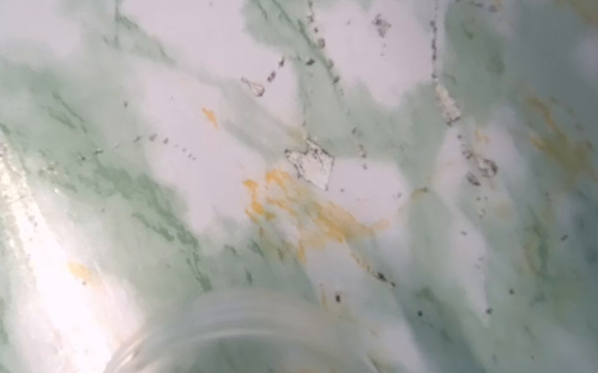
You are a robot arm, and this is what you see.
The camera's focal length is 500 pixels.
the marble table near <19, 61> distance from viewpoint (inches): 4.8
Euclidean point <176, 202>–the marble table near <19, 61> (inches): 2.1
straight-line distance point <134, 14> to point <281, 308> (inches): 3.1
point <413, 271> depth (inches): 5.0
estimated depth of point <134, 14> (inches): 4.9
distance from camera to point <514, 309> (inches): 5.1
